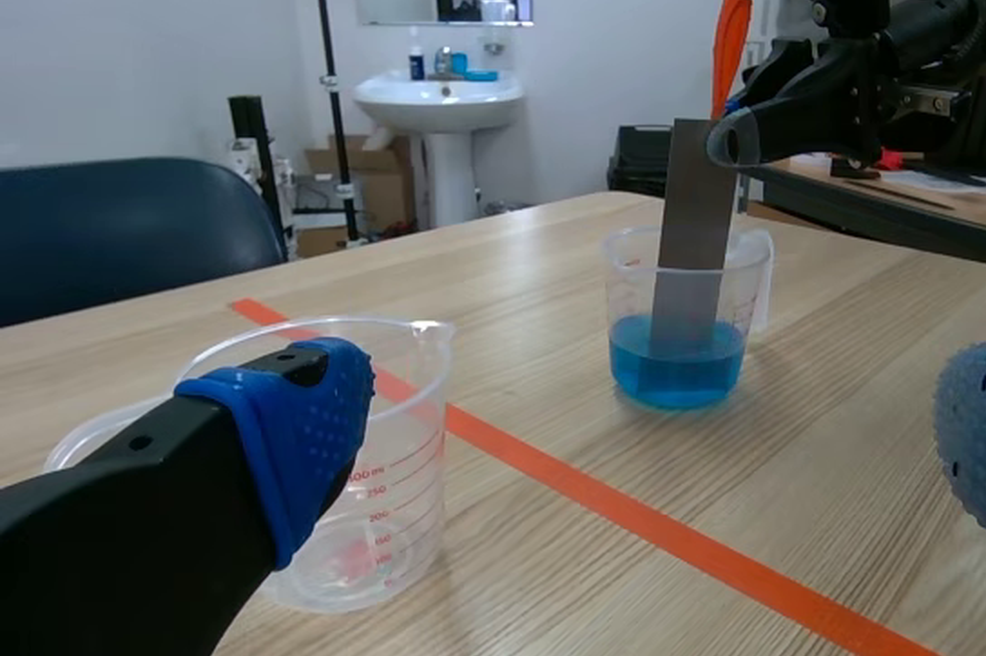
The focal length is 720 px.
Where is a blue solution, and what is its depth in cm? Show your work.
Pixel: (686, 379)
Edge pixels: (611, 359), (740, 368)
Size in pixels = √((740 − 611)² + (368 − 359)²) = 129 px
Real size ≈ 7.3 cm
Distance = focal length × real size / size in pixels = 720 × 7.3 / 129 = 40.7 cm
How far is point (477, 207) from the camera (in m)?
2.697
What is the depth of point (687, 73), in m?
2.479
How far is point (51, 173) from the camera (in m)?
0.634
